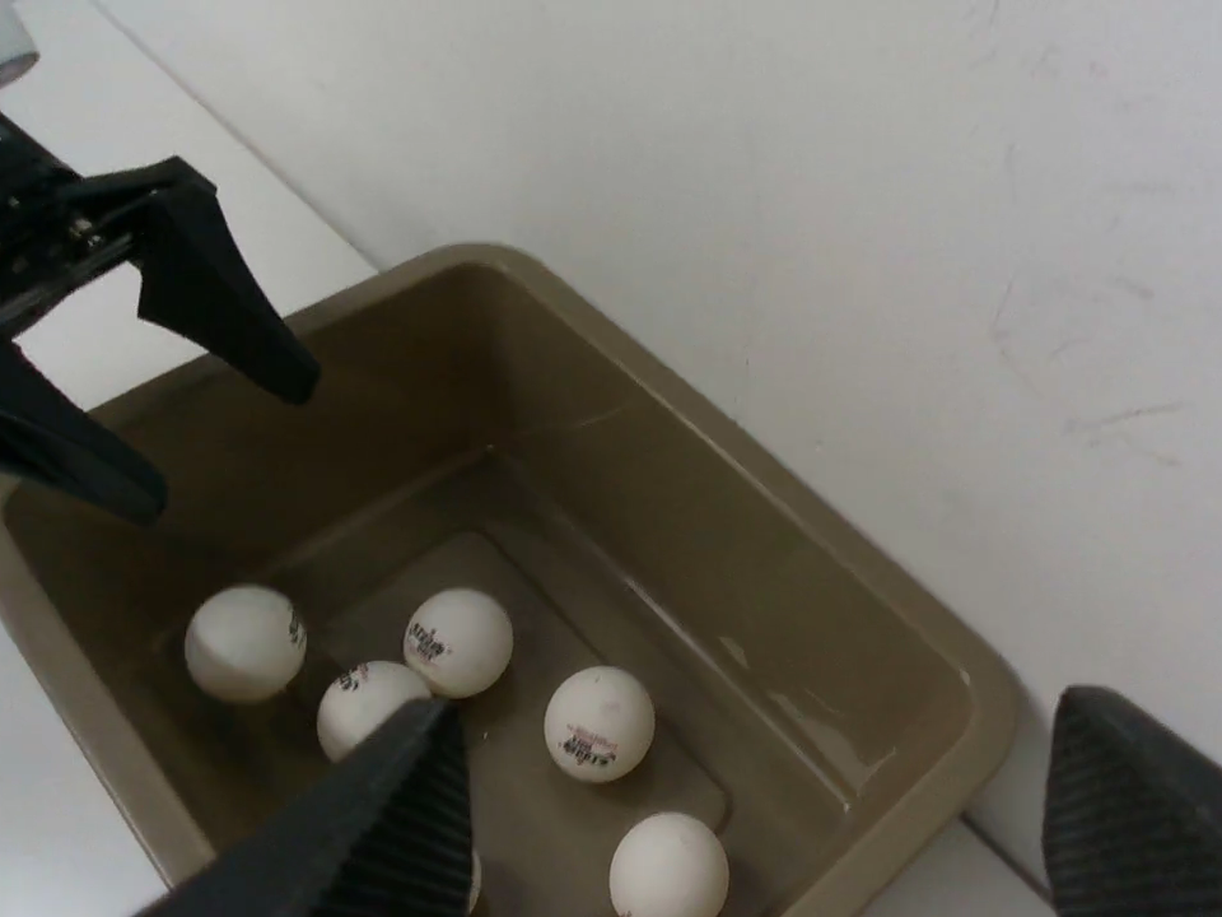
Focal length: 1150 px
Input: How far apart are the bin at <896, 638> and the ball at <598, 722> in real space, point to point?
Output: 108 mm
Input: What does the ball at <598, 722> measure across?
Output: 41 mm
